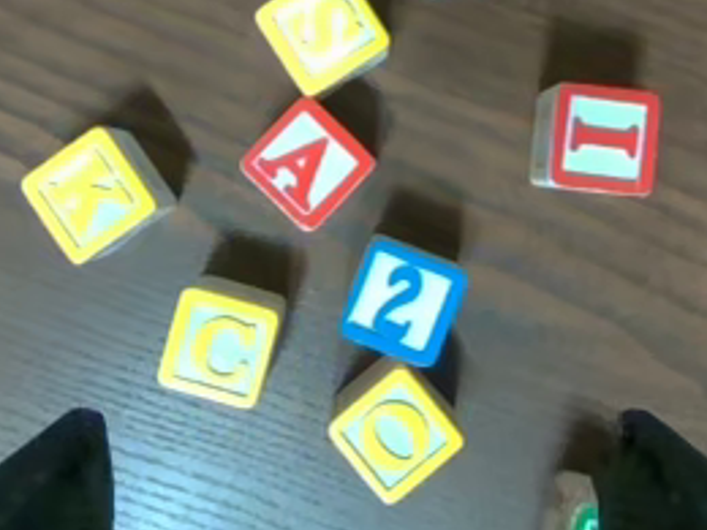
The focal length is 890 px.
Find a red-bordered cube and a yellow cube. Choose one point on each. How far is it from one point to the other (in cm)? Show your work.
Red-bordered cube: pixel (308, 161), depth ≈ 25.6 cm
Yellow cube: pixel (327, 36), depth ≈ 25.8 cm
Offset across the image ≈ 3.7 cm
Depth offset = 25.8 - 25.6 = 0.2 cm
Distance = sqrt(offset across the image^2 + depth offset^2) = sqrt(3.7^2 + 0.2^2) = 3.7 cm
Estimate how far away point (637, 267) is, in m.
0.28
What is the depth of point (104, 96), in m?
0.29
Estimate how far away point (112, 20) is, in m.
0.29
